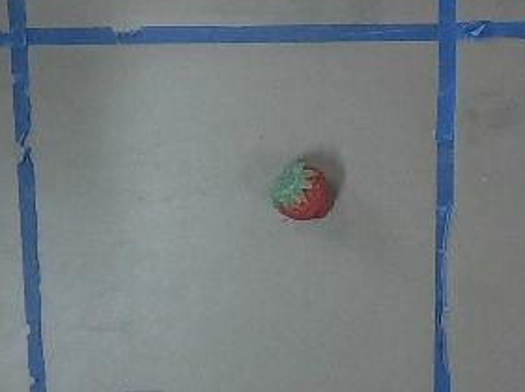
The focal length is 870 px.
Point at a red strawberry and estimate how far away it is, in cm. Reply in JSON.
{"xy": [303, 196], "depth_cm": 47.0}
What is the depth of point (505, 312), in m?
0.504
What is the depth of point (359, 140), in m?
0.492
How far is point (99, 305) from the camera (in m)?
0.509
